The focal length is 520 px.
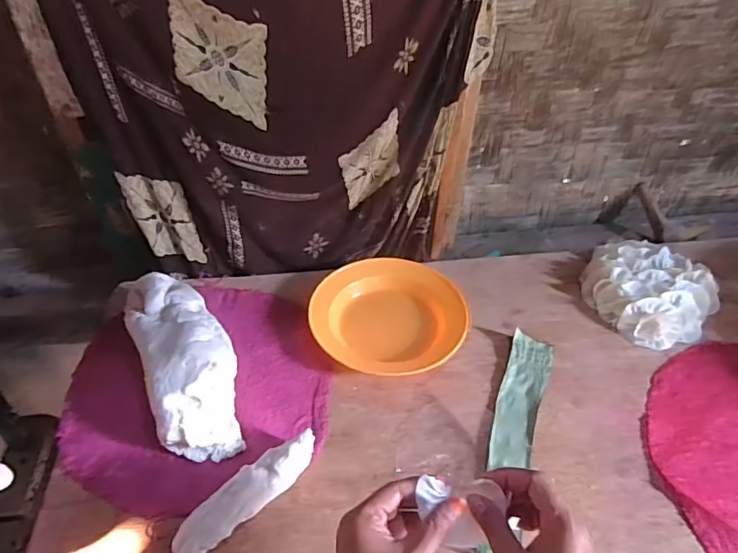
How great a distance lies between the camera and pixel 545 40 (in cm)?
83.9

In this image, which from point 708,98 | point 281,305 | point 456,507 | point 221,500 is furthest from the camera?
point 708,98

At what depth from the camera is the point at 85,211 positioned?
0.83 meters

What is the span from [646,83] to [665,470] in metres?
0.64

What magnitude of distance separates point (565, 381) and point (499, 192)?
43.7 cm

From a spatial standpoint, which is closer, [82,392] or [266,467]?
[266,467]

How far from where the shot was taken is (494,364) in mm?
724

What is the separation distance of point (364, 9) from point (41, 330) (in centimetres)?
84.8

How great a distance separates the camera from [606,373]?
72.2cm

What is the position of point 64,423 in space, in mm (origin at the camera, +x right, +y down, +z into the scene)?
(-378, 183, 637)

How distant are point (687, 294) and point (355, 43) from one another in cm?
59.2

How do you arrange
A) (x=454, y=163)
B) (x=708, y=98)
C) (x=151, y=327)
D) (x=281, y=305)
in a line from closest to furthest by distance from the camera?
1. (x=151, y=327)
2. (x=281, y=305)
3. (x=454, y=163)
4. (x=708, y=98)

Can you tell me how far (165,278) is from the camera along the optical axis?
28.62 inches

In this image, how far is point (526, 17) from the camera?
2.658ft

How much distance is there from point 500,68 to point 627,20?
197 mm

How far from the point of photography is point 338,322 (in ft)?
2.44

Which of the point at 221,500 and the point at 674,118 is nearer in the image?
the point at 221,500

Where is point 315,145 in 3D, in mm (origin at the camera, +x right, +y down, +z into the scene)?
(-77, -184, 740)

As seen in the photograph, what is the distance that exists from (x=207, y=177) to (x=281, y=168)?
0.341ft

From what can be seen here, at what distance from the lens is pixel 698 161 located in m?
1.03

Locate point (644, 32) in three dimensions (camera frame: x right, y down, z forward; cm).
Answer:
(43.3, -38.5, 84.9)

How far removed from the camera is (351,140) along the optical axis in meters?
0.74

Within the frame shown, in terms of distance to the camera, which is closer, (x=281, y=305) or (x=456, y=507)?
(x=456, y=507)
